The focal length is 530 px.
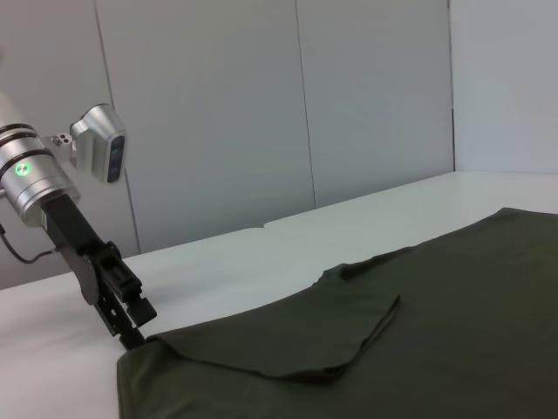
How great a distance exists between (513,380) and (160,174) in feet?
2.531

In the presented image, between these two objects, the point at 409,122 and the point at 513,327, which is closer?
the point at 513,327

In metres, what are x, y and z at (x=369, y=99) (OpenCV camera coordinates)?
(0.196, -0.255, 1.218)

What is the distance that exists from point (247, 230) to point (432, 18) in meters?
0.695

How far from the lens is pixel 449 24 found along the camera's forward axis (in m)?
1.272

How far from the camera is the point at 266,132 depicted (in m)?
1.113

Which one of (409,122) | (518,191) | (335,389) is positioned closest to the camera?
(335,389)

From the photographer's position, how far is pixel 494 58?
1191 millimetres

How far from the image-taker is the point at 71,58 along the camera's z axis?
919 mm

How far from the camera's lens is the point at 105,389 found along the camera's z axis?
45.9 centimetres

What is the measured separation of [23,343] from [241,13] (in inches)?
29.17

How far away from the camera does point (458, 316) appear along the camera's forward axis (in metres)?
0.501

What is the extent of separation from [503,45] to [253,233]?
700 millimetres

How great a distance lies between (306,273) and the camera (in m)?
0.700

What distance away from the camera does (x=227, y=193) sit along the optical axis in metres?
1.086

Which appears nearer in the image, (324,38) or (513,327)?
(513,327)

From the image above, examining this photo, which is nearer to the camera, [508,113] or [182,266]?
[182,266]

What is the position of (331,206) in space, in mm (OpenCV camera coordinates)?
(102, -9, 1132)

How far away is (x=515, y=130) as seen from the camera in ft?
3.894

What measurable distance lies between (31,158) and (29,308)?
231 mm

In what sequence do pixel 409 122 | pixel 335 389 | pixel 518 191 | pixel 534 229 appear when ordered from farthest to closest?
1. pixel 409 122
2. pixel 518 191
3. pixel 534 229
4. pixel 335 389

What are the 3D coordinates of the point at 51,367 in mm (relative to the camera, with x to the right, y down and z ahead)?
(-226, 152, 518)

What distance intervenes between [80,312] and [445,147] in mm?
982
